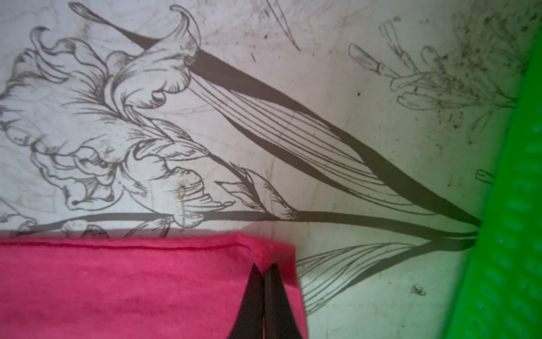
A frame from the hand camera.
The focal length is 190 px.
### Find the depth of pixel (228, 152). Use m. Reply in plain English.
From where the picture was taken, pixel (228, 152) is about 0.091 m away.

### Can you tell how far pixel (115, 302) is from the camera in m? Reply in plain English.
From the lens, pixel (115, 302) is about 0.096 m away.

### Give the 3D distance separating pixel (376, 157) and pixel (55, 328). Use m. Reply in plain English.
Going straight from pixel (376, 157) to pixel (55, 328) covers 0.178 m.

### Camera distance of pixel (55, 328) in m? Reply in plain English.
The camera depth at pixel (55, 328) is 0.095 m.

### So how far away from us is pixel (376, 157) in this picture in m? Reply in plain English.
The depth of pixel (376, 157) is 0.093 m.

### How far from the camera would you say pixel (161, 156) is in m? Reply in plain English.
Pixel (161, 156) is at a depth of 0.090 m.

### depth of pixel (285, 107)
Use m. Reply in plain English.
Pixel (285, 107) has a depth from the camera of 0.089 m.

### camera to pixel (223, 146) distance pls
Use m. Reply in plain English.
Looking through the camera, pixel (223, 146) is about 0.090 m away.

